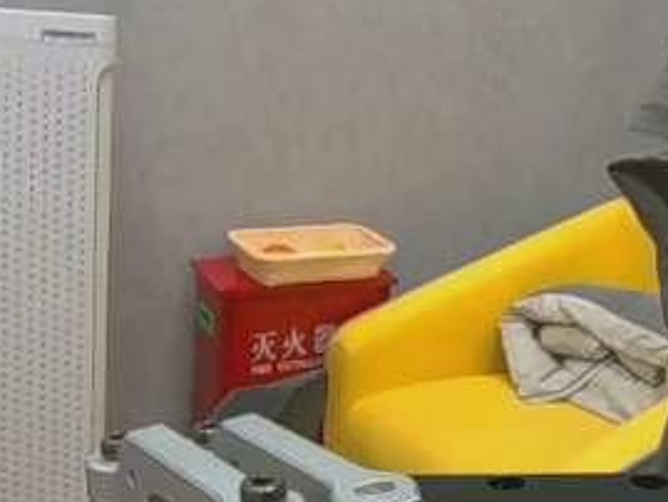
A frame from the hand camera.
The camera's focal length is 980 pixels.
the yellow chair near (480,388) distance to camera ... 179.3cm
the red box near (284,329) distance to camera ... 183.6cm
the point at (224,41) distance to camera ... 189.1cm
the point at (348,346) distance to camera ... 177.9cm
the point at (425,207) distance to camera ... 212.8cm
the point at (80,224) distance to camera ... 148.2cm
